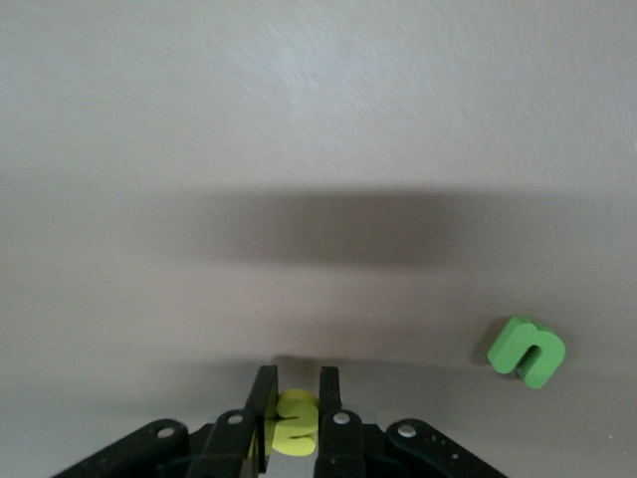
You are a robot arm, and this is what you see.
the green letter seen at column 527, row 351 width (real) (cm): 2.7
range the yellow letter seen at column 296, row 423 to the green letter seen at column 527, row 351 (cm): 10.0
